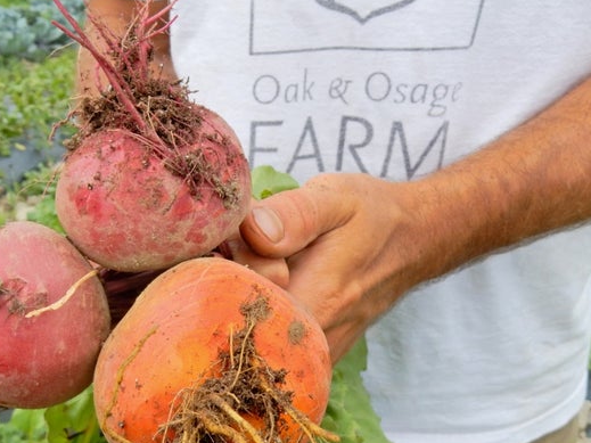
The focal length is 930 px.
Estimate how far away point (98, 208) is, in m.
0.393
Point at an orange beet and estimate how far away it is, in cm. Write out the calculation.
Position in the image: (212, 376)
Endpoints: (100, 424), (321, 330)
Span in the image = √((321 - 100)² + (424 - 330)²) = 240 px
Real span ≈ 9.5 cm
Distance = focal length · real span / span in the image = 930 · 9.5 / 240 = 36.8 cm
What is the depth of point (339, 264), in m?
0.414
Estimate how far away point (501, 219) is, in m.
0.455
